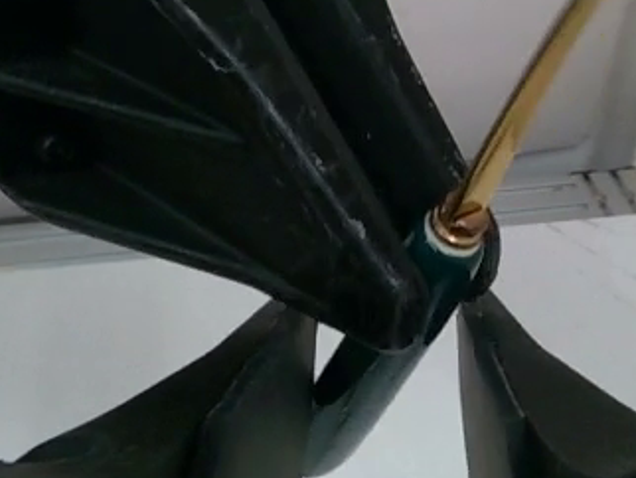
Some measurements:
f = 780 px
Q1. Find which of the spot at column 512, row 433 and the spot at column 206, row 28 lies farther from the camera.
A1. spot at column 206, row 28

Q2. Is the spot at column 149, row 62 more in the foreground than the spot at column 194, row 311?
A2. yep

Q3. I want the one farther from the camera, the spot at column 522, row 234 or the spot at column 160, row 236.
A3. spot at column 522, row 234

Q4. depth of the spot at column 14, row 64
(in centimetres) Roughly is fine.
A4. 13

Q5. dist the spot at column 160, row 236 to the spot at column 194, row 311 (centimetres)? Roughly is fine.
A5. 48

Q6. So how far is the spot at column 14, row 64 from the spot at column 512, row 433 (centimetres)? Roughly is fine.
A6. 10

